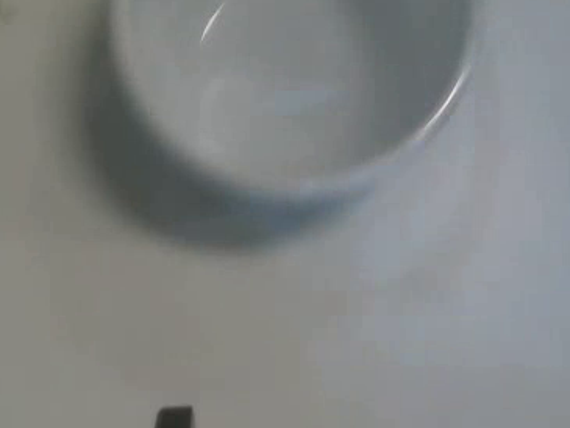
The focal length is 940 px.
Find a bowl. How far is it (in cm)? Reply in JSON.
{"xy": [292, 27], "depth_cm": 43.3}
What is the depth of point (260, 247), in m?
0.430
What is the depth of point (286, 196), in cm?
37.6
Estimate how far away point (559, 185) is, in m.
0.436
